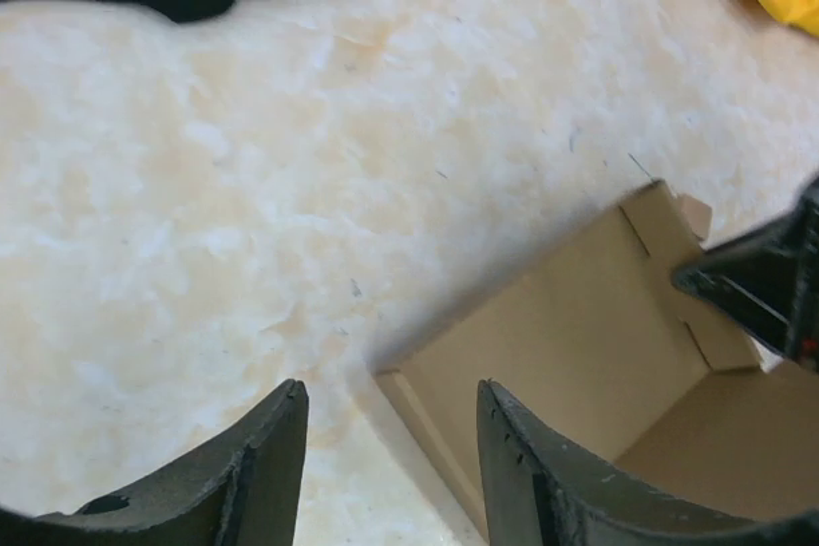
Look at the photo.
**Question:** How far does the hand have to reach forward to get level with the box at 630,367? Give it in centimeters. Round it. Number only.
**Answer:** 13

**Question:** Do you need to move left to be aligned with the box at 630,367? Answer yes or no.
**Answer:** No.

